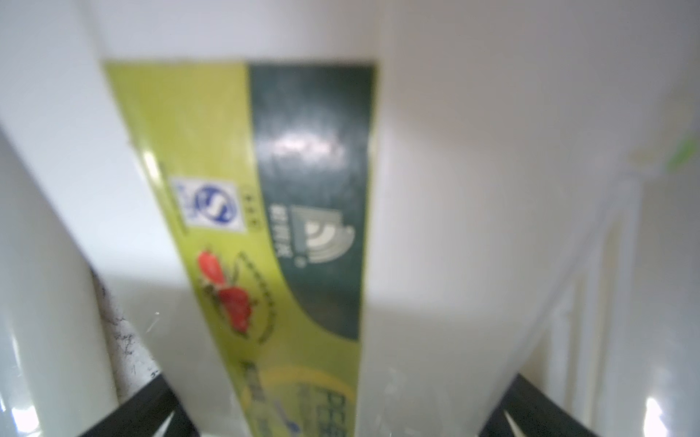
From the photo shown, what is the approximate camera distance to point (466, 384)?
6.7 centimetres

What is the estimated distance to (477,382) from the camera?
0.066 meters

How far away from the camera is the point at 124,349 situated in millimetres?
215

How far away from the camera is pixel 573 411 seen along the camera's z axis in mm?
147

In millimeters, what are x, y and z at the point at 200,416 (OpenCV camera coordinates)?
(-46, 61, 79)

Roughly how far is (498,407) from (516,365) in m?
0.014

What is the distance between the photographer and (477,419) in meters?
0.071

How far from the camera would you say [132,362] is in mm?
215

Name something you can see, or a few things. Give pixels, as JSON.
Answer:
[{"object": "lid", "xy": [303, 227]}]

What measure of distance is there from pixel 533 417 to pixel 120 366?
0.302m

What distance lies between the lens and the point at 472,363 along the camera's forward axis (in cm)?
6.4

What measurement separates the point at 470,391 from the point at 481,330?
0.78 inches

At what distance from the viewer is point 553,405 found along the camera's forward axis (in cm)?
6.3

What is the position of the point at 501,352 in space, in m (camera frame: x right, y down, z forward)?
(0.045, 0.036, 0.069)
